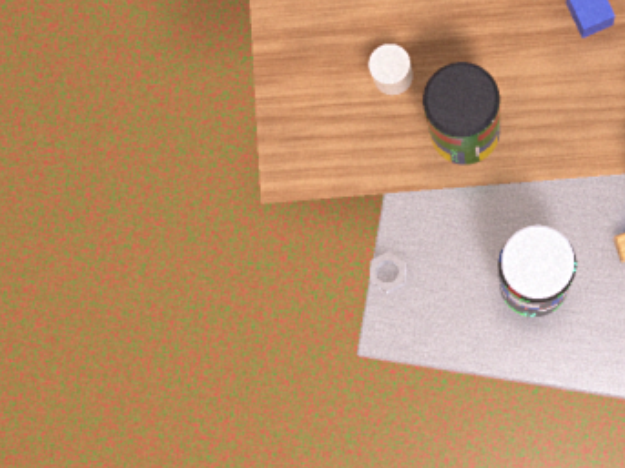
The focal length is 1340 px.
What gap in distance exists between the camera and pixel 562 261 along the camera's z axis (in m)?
1.08

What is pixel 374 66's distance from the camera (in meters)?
1.24

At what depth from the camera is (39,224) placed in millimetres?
2293

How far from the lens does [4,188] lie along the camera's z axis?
91.00 inches

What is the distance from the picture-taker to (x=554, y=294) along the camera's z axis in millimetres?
1090

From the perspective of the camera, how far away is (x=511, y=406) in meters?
2.13

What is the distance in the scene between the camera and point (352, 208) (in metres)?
2.22

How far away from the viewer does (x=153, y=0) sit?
2328 mm

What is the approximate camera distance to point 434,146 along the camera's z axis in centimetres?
125.0
